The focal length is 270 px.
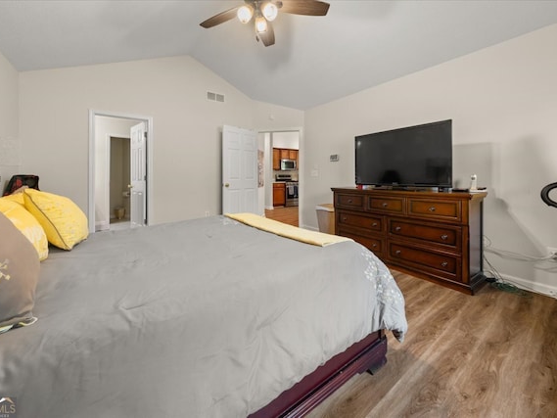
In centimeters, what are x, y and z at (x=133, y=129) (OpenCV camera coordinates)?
(-255, -139, 455)

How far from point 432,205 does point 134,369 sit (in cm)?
284

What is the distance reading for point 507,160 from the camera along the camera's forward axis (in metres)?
2.73

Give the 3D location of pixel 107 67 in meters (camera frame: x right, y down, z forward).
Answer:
(-2.42, -2.00, 3.63)

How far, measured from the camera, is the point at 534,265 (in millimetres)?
2603

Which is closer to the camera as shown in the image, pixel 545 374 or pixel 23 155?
pixel 545 374

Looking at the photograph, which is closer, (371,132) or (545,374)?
(545,374)

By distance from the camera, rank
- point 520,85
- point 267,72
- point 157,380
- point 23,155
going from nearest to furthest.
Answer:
point 157,380 → point 520,85 → point 23,155 → point 267,72

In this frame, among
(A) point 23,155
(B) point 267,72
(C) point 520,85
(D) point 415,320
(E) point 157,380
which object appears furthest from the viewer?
(B) point 267,72

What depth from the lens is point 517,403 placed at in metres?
1.34

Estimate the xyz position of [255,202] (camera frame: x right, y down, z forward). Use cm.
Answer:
(-47, -14, 530)

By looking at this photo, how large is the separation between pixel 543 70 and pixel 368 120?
73.0 inches

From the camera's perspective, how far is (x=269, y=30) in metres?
2.59

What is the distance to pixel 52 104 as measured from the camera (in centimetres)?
326

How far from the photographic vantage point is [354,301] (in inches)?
51.8

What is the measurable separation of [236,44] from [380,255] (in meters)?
3.42

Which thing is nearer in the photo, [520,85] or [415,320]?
[415,320]

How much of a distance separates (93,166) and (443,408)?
4.38 m

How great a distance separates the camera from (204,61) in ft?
14.4

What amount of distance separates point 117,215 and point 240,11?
5.53 meters

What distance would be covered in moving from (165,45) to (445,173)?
395 centimetres

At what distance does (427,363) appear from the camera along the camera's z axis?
1.60 metres

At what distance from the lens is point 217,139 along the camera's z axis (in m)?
4.80
